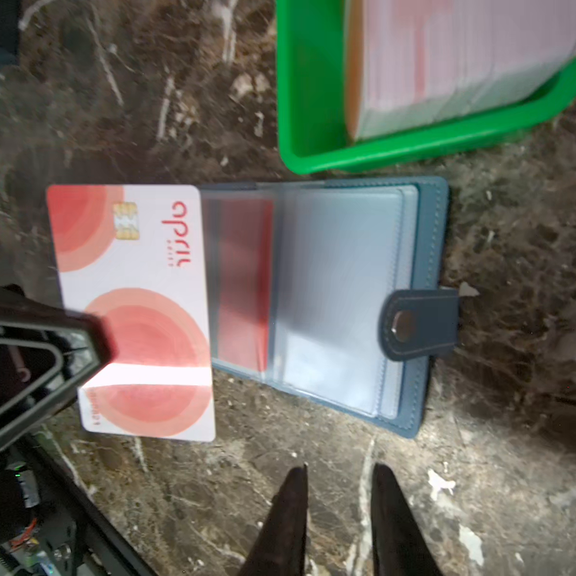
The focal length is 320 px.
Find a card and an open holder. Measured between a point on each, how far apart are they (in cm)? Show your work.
Card: at (138, 299), depth ≈ 10.2 cm
Open holder: at (338, 299), depth ≈ 15.5 cm
Gap in the image plane ≈ 6.4 cm
Depth gap = 15.5 − 10.2 = 5.3 cm
Straight-line distance = √(gap in the image plane² + depth gap²) = √(6.4² + 5.3²) = 8.3 cm
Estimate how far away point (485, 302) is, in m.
0.13
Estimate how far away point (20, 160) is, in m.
0.34
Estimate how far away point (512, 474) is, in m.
0.13
